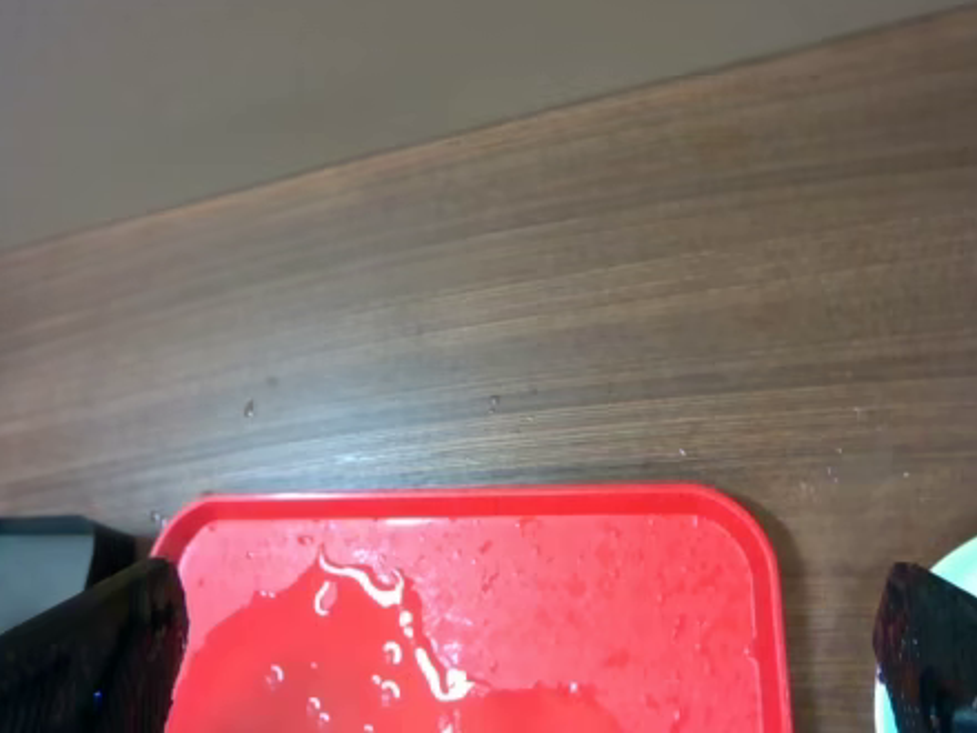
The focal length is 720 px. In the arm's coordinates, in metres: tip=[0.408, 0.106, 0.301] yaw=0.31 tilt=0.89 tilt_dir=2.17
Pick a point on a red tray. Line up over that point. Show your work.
Red tray: at (593, 589)
Where the gripper would land: (731, 634)
Gap right in the image ≈ -0.071 m
Gap up in the image ≈ 0.023 m
Image right, in the arm's axes = (cos(yaw), sin(yaw)) = (cos(0.31), sin(0.31)) = (0.952, 0.305)
Image up, in the arm's axes = (-sin(yaw), cos(yaw)) = (-0.305, 0.952)
Move = gap right × image right + gap up × image up = -0.071 × (0.952, 0.305) + 0.023 × (-0.305, 0.952) = (-0.075, 0.000) m
Goal = tip + move = (0.408, 0.106) + (-0.075, 0.000) = (0.333, 0.106) m
Distance to move = √((-0.075)² + 0.000²) = 0.075 m
Lined up to begin with (within 0.02 m)? 0.075 ≥ 0.02, so no
